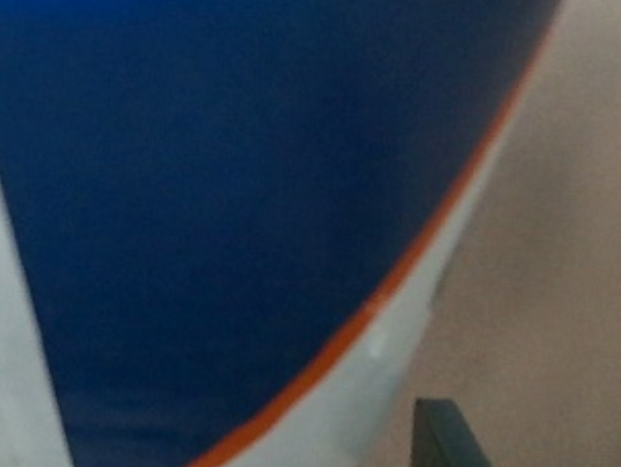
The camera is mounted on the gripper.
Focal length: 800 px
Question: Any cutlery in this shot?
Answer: No, none visible.

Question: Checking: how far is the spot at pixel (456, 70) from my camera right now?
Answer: 6.7 cm

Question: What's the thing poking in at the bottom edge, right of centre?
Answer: A dark grey-green piece with a slanted side, probably a gripper fingertip.

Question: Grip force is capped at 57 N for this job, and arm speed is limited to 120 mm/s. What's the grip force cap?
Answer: The grip force cap is 57 N.

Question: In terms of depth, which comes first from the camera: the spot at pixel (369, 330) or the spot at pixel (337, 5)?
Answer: the spot at pixel (337, 5)

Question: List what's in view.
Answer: A large curved dark blue and white surface with an orange stripe, a plain brownish background, and a small dark grey-green piece at the bottom edge.

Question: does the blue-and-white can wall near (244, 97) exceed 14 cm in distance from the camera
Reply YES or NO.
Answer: NO

